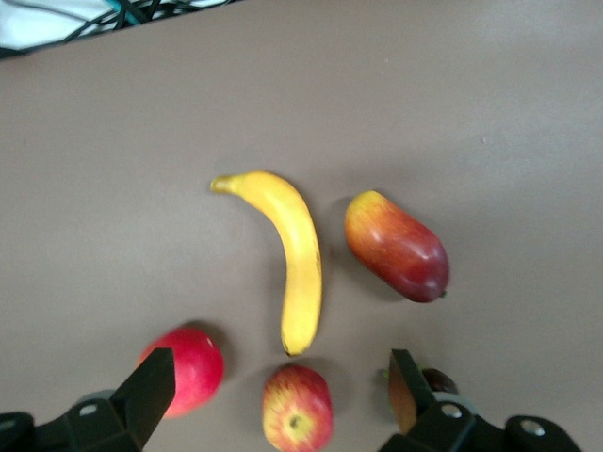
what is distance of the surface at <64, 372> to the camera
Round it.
38 cm
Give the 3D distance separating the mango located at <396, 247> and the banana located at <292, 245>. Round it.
9 cm
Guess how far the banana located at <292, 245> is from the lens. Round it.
34 cm
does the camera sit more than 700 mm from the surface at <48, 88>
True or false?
False
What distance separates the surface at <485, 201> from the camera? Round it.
38 cm
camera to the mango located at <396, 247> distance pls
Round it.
32 cm
